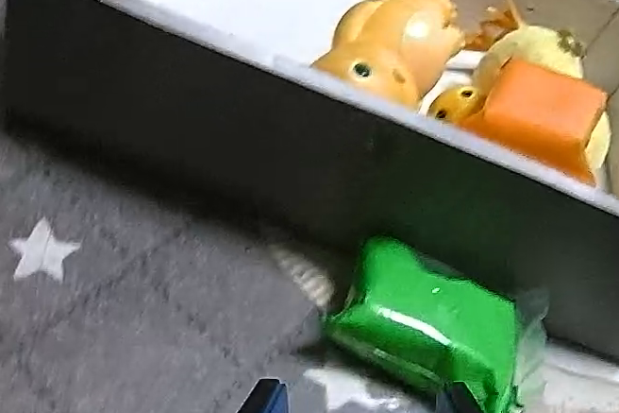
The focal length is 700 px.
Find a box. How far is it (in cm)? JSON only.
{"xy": [121, 0], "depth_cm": 19.8}
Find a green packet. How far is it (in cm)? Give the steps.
Pixel: (419, 324)
Endpoints: (351, 285), (515, 372)
Size in pixels = √((515 − 351)² + (372 − 285)²) = 186 px
Physical size ≈ 6.1 cm
Depth = focal length × physical size / size in pixels = 700 × 6.1 / 186 = 23.0 cm
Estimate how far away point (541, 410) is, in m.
0.243
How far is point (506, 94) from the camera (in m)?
0.258
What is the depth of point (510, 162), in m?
0.216
